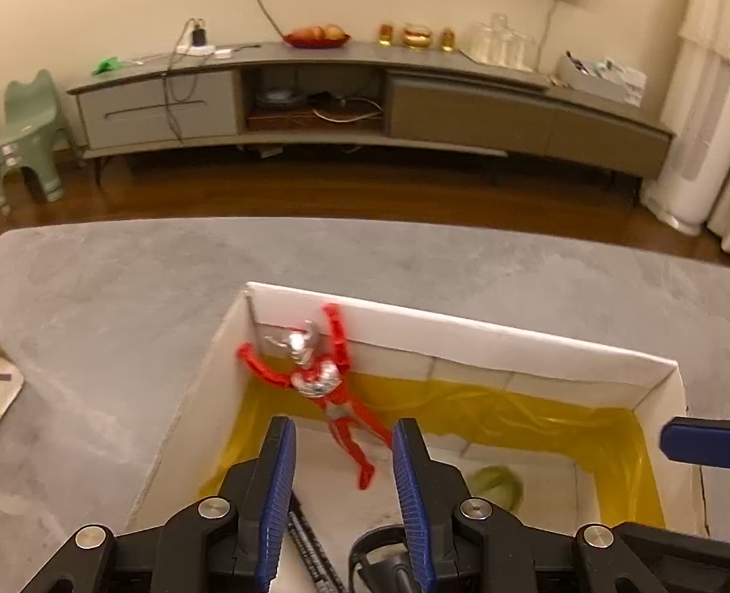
I'd like the distance from the camera to point (191,398). A rough figure will do. Answer: Point (191,398) sits about 13 cm away.
From this vantage point, how far off is point (194,392)? A rough figure will do. Answer: The depth is 14 cm.
distance from camera to point (498,319)? A rough figure will do. Answer: I'd estimate 34 cm.
Depth estimate for point (585,82), please. A rough figure will do. Answer: Around 132 cm.
Going by depth from the camera, is point (87,300) the nearer one relative to point (44,366)? Answer: No.
How far is point (648,68) from where the picture was taken? A rough figure will do. Answer: It's about 134 cm away.
